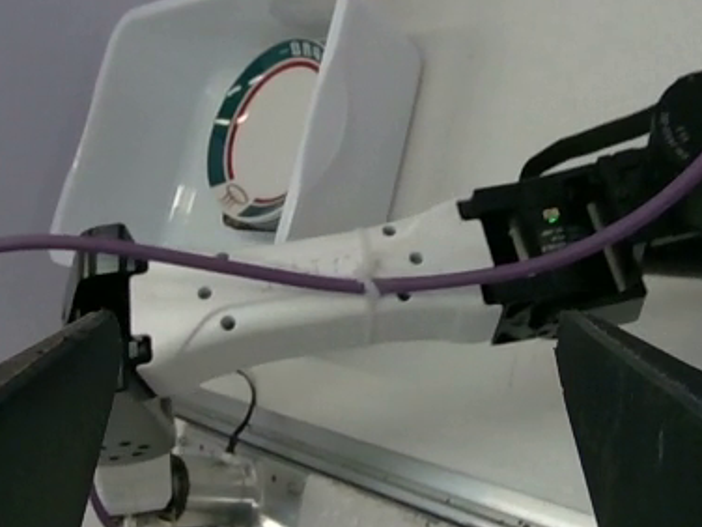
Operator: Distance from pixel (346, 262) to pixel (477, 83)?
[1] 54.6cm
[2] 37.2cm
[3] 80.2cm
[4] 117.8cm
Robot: 2
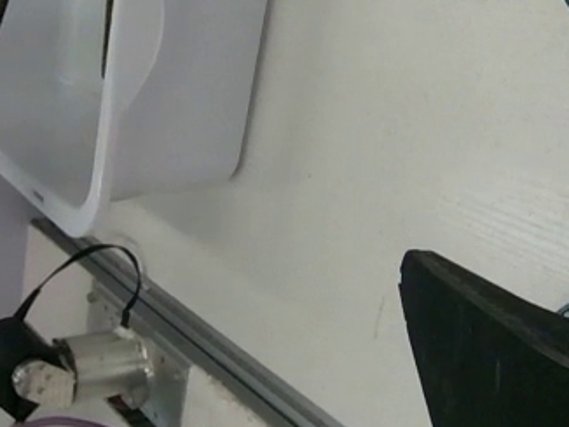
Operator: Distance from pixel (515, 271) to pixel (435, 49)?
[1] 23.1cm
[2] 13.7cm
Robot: 2
